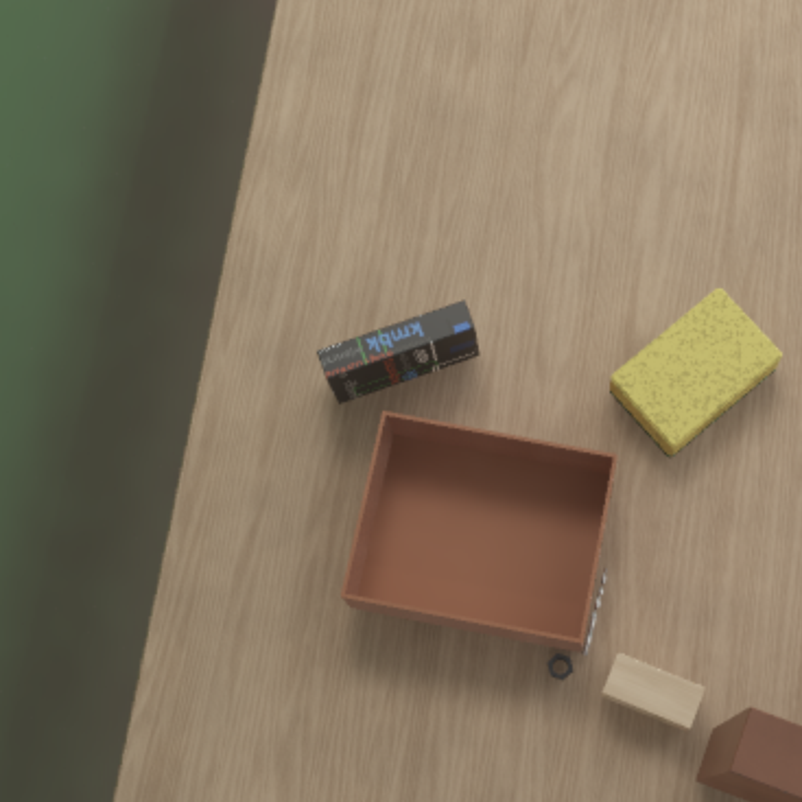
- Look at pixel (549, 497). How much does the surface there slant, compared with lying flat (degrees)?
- around 0 degrees
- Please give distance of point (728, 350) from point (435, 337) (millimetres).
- around 206 mm
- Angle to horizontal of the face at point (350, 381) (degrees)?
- around 89 degrees
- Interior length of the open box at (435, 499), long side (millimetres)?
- around 158 mm
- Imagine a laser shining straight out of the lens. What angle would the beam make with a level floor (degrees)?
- around 73 degrees
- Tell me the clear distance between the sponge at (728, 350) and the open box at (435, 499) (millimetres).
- around 36 mm
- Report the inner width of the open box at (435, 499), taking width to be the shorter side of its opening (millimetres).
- around 124 mm
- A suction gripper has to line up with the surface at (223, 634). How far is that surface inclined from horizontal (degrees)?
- around 0 degrees
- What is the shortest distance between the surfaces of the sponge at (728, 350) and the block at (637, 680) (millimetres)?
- around 147 mm
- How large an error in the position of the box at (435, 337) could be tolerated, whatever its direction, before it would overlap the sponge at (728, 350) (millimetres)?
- around 97 mm
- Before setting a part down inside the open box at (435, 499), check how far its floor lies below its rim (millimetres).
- around 53 mm
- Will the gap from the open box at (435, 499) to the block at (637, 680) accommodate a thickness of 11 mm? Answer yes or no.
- yes
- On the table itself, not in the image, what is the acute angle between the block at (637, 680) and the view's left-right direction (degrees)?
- around 24 degrees
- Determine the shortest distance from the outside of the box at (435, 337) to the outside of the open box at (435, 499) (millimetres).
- around 32 mm
